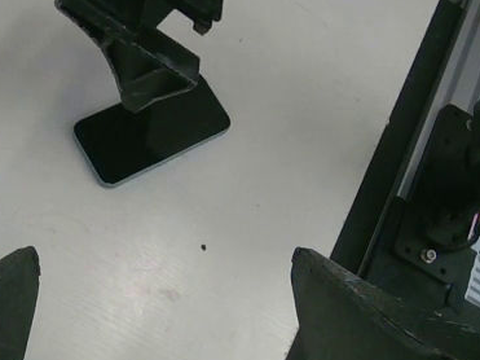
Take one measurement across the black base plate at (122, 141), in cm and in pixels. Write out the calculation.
Physical size ≈ 14.2 cm
Edge pixels: (87, 158), (214, 96)
Apparent size = √((214 - 87)² + (158 - 96)²) = 141 px
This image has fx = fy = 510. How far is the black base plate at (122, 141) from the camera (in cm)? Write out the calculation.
Distance = focal length · physical size / apparent size = 510 · 14.2 / 141 = 51.4 cm
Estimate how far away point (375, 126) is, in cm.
54.2
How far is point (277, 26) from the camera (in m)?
0.557
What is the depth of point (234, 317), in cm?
44.8
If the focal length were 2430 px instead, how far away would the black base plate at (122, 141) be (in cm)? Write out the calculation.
Distance = focal length · physical size / apparent size = 2430 · 14.2 / 141 = 244.7 cm
